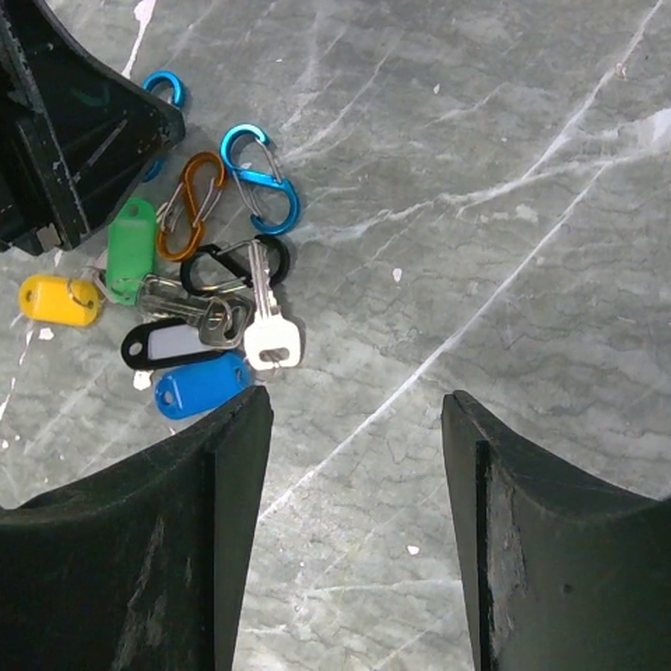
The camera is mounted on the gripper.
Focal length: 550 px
1. Suppose the yellow tag seen at (59, 298) is rotated so it points at the black-framed white tag seen at (171, 343). Does it then point left or right in the camera's view?
right
2. Would a hand coming straight in from the right edge of the frame pass the black-framed white tag seen at (171, 343)'s horizontal position before reaching the yellow tag seen at (59, 298)'s?
yes
3. To slip past the blue tag seen at (203, 387) without contact, should the gripper travel along the right or left part of the frame?
right
4. If y coordinates were measured upward from the bottom edge of the photo, which of the blue tag seen at (203, 387) or the green tag seen at (132, 245) would have the smaller y?
the blue tag
5. If the image were mistakenly rotated 180 degrees, which side of centre would the blue tag seen at (203, 387) land on, right or left?
right
